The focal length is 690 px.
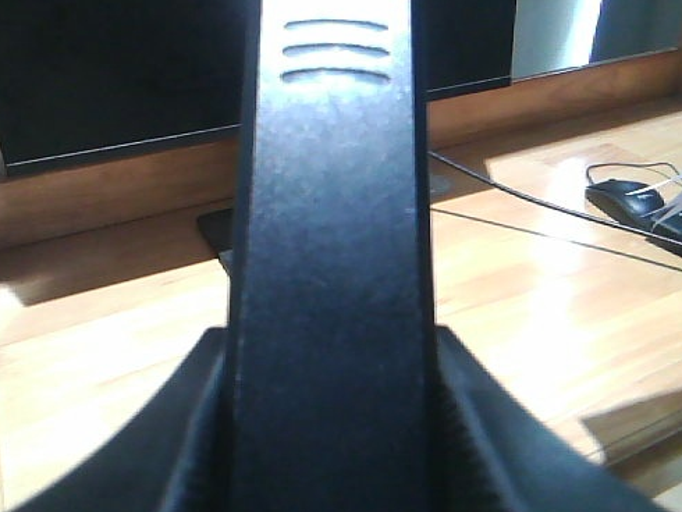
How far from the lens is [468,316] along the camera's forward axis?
0.66m

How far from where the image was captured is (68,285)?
2.305 feet

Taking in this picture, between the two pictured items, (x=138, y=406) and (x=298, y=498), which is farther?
(x=138, y=406)

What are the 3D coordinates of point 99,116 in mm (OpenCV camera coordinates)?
(-207, -120, 577)

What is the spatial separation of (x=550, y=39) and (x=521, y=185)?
2.983 feet

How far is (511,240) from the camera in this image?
2.554 feet

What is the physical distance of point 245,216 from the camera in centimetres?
10.5

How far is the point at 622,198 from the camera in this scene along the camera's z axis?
31.80 inches

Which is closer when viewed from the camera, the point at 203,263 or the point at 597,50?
the point at 203,263

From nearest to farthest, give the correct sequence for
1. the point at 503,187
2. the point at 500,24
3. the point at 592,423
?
the point at 592,423 < the point at 500,24 < the point at 503,187

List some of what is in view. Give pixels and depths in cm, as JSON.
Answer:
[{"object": "stapler", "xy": [329, 244], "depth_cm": 10.4}]

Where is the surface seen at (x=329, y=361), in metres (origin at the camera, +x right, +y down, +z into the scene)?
(-0.002, 0.014, 0.091)

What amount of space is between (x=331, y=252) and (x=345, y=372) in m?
0.02

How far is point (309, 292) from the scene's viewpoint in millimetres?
101

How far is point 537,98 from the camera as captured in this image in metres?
1.04

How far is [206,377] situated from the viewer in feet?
0.31

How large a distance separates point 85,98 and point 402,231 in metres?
0.53

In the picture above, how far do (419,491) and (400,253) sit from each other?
40 mm
